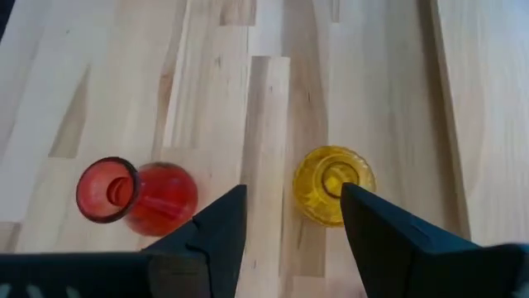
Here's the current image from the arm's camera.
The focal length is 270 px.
**Question:** Would 'it's to the left of the yellow vase at (x=332, y=184)' be a correct hint for locating the red vase at (x=136, y=190) in this photo?
**Answer:** yes

**Question:** If I want a cropped picture showing the yellow vase at (x=332, y=184) without the red vase at (x=136, y=190), should I cut from the left or right side?
**Answer:** left

